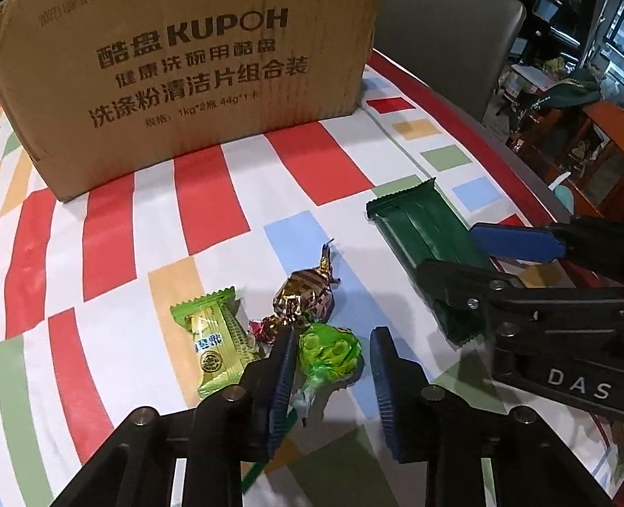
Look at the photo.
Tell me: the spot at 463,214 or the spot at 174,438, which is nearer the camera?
the spot at 174,438
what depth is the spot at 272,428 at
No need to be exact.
7 centimetres
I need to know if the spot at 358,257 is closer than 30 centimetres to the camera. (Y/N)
Y
